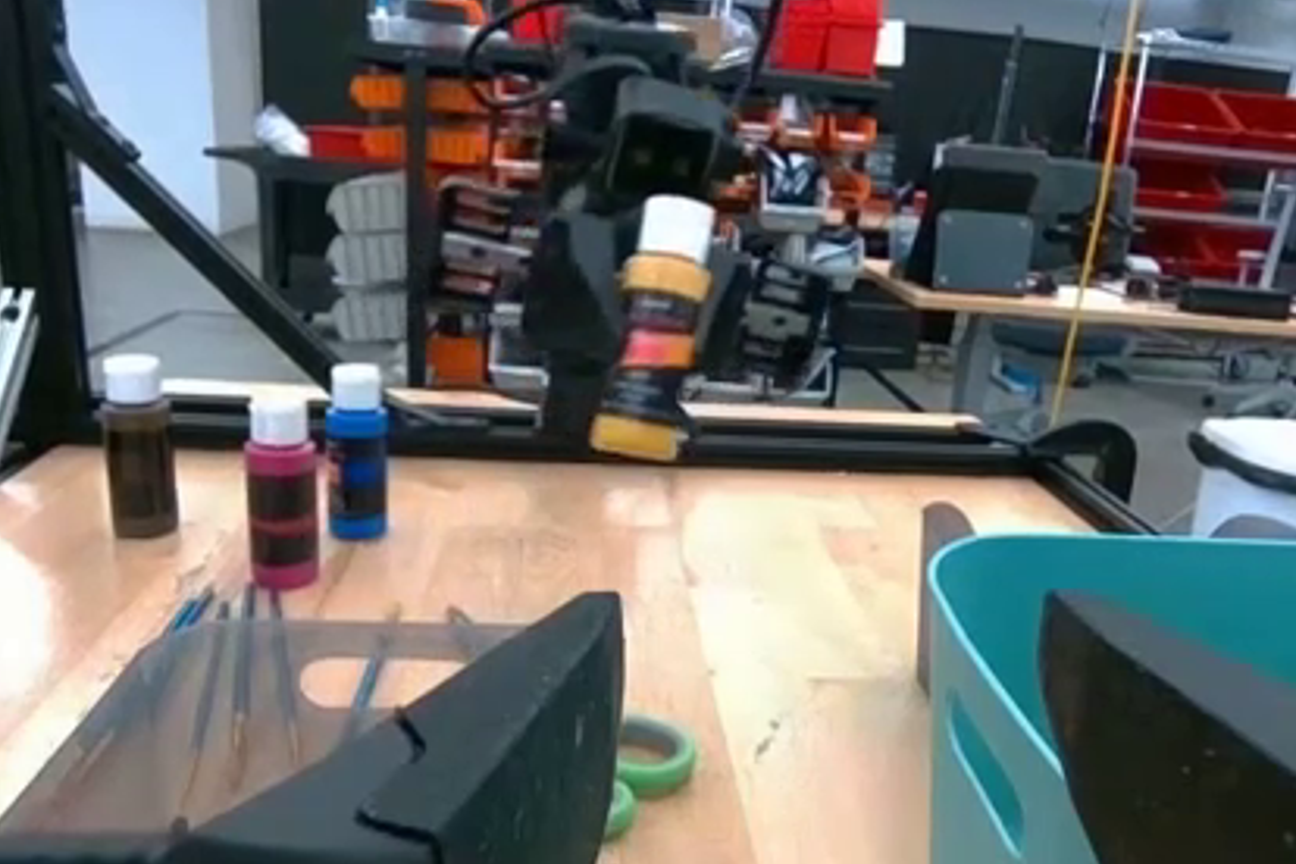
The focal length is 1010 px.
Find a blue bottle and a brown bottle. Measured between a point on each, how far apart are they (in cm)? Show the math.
Blue bottle: at (355, 424), depth ≈ 56.4 cm
Brown bottle: at (139, 408), depth ≈ 54.3 cm
Difference in the image plane ≈ 11.0 cm
Depth difference = 56.4 - 54.3 = 2.1 cm
Total distance = √(difference in the image plane² + depth difference²) = √(11.0² + 2.1²) = 11.2 cm
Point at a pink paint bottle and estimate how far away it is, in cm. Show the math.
Location: (283, 527)
Edge pixels: (278, 398), (287, 585)
Apparent span = √((287 - 278)² + (585 - 398)²) = 187 px
Real span ≈ 9.7 cm
Depth = focal length · real span / apparent span = 1010 · 9.7 / 187 = 52.4 cm
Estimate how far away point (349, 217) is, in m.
2.732
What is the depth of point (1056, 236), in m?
2.850
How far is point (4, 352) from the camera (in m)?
0.636
